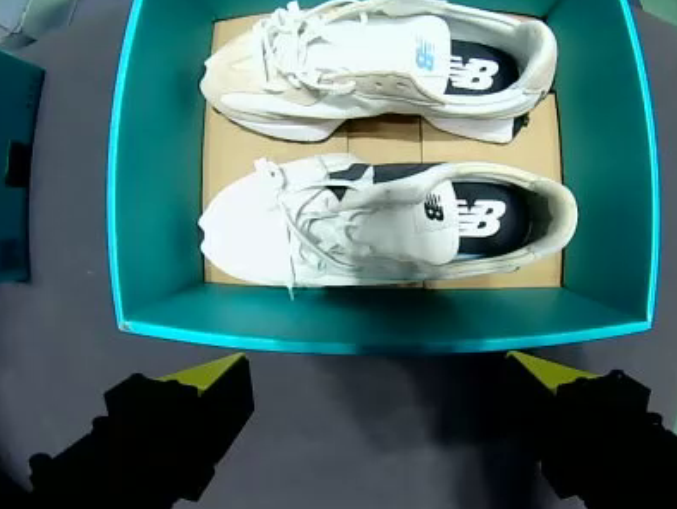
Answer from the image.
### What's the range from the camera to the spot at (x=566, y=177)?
28.8 centimeters

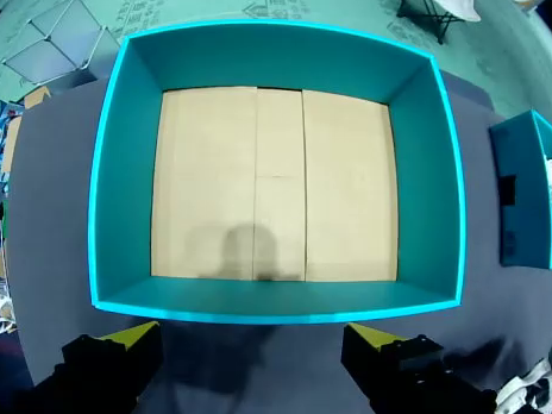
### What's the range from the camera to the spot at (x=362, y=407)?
31.6 centimeters

